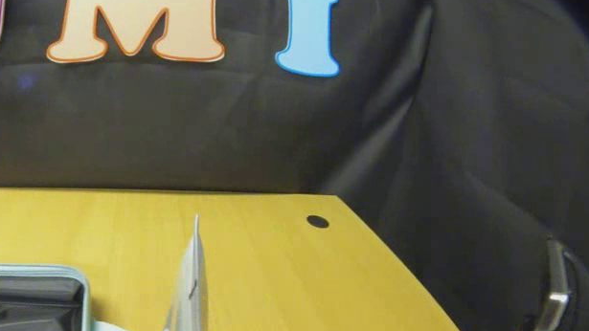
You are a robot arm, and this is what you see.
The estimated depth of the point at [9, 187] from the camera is 469 mm.
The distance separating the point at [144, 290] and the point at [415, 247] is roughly 861 mm.
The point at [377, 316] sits 432 mm from the camera.
